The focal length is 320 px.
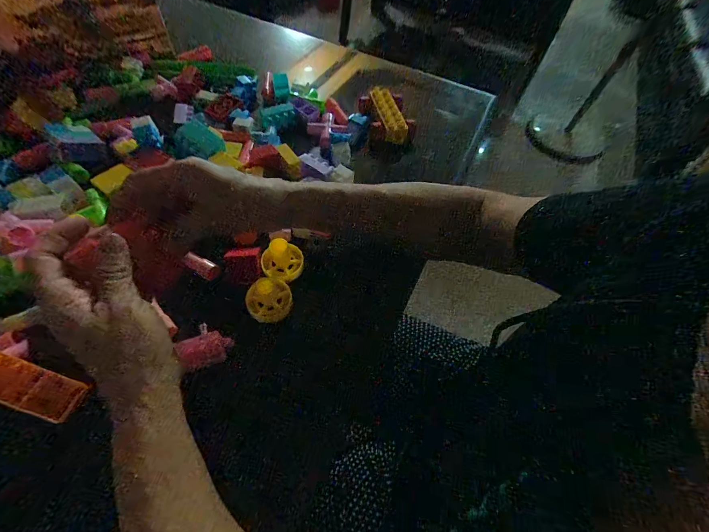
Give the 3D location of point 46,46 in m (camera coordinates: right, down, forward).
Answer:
(-0.459, -0.329, 0.472)

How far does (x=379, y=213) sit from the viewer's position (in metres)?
0.314

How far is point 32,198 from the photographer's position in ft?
1.139

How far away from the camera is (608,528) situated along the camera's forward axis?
25.8cm

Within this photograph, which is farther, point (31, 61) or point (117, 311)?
point (31, 61)

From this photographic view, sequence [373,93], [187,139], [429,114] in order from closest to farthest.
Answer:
1. [187,139]
2. [429,114]
3. [373,93]

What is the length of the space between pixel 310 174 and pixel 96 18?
447mm

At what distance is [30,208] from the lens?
33.8cm

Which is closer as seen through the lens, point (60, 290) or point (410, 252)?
point (60, 290)

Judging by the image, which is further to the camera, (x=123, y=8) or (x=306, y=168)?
(x=123, y=8)

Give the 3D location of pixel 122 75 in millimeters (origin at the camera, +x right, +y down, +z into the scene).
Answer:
(-370, -306, 509)

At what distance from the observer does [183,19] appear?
52.6 cm

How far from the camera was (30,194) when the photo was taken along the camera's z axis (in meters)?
0.350

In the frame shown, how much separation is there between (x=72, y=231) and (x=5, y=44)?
453 millimetres

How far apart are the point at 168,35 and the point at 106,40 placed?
3.68 inches

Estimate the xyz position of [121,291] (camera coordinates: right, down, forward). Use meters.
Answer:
(-0.151, 0.016, 0.206)

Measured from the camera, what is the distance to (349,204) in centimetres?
30.8

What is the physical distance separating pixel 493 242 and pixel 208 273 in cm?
28.6

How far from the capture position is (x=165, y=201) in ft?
0.966

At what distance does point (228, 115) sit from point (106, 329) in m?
0.365

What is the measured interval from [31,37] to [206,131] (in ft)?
1.117

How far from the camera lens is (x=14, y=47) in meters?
0.452

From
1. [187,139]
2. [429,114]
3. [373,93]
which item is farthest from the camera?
[373,93]
